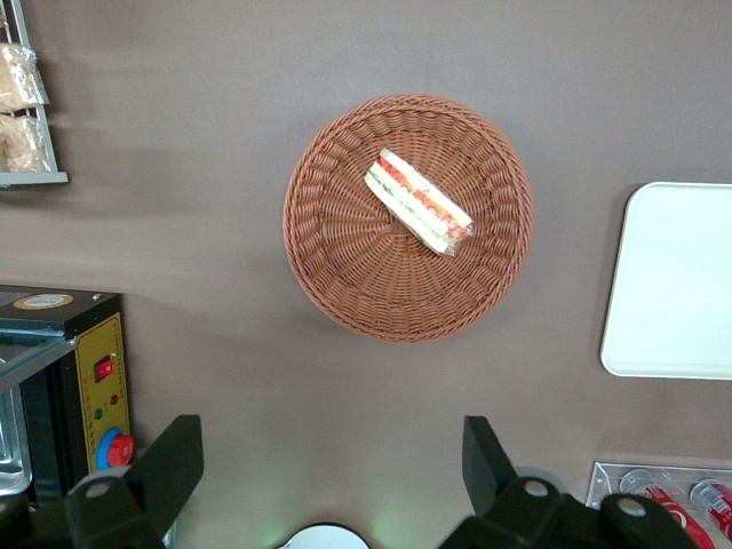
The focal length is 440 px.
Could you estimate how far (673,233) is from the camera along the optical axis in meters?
0.571

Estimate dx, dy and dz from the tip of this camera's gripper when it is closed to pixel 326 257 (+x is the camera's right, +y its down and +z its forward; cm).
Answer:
(-4.3, -8.2, 41.3)

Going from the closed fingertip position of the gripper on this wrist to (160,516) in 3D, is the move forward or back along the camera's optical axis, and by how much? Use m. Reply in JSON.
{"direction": "back", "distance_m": 0.045}

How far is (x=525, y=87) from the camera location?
1.749ft

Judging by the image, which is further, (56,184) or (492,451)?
(56,184)

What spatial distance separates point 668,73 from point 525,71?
169 mm

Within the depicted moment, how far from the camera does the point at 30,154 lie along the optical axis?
525 millimetres

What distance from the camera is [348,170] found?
1.800ft

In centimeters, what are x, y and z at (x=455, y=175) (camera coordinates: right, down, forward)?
(10.6, -12.9, 54.4)

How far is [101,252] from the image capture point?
59.5 cm

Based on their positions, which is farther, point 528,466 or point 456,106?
point 528,466

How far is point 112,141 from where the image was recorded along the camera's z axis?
1.833ft

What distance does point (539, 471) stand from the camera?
26.23 inches

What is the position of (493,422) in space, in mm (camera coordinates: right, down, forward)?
(182, 208, 647)

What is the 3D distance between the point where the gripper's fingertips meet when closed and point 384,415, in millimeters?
507

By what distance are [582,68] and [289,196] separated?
1.249 feet

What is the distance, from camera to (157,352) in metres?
0.630

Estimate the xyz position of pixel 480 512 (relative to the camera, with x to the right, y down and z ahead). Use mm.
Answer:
(30, 62, 118)

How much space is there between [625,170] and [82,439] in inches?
29.46

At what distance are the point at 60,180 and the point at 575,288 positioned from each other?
0.681 m

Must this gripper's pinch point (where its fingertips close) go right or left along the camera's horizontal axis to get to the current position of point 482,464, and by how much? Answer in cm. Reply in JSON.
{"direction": "right", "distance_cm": 4.3}

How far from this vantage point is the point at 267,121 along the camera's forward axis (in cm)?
54.9

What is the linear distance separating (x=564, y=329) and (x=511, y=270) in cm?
14.8

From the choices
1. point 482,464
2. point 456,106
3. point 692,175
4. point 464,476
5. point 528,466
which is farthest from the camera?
point 528,466

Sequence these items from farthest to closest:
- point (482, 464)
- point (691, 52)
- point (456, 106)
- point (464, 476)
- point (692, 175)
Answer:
point (692, 175) → point (691, 52) → point (456, 106) → point (464, 476) → point (482, 464)

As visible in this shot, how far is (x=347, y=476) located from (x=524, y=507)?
633 millimetres
